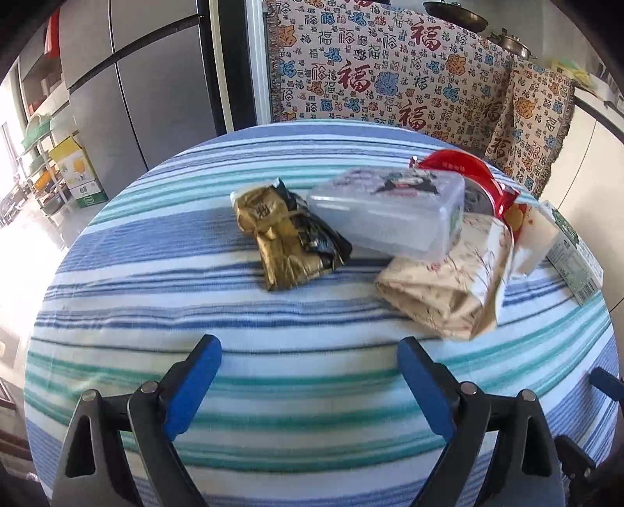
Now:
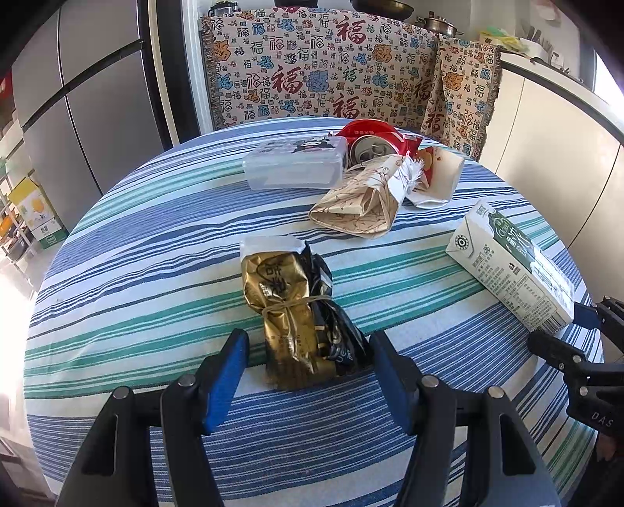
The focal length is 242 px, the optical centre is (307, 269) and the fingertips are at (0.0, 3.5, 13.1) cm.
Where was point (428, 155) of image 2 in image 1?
[519, 212]
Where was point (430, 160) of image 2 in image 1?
[520, 219]
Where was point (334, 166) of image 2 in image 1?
[437, 227]
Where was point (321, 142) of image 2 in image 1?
[421, 183]
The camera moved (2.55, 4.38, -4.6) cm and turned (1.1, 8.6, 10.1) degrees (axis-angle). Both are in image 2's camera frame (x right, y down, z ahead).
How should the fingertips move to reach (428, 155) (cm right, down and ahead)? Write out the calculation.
Match in image 1: (519, 212)
Lens distortion: too large to triangulate
Depth ≈ 21.0 cm
Right of the camera ≈ 12.6 cm
Down from the camera ≈ -12.0 cm
From the fingertips = (right, down, depth) − fingertips = (12.6, -12.0, 21.0) − (0.0, 3.5, 13.1) = (12.6, -15.5, 7.9) cm
Between the fingers? no
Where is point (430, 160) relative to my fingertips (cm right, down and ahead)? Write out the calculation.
Match in image 1: (520, 219)
Lens distortion: too large to triangulate
Depth ≈ 21.0 cm
Right of the camera ≈ 12.8 cm
Down from the camera ≈ -11.4 cm
From the fingertips = (right, down, depth) − fingertips = (12.8, -11.4, 21.0) − (0.0, 3.5, 13.1) = (12.8, -14.9, 7.9) cm
Between the fingers? no
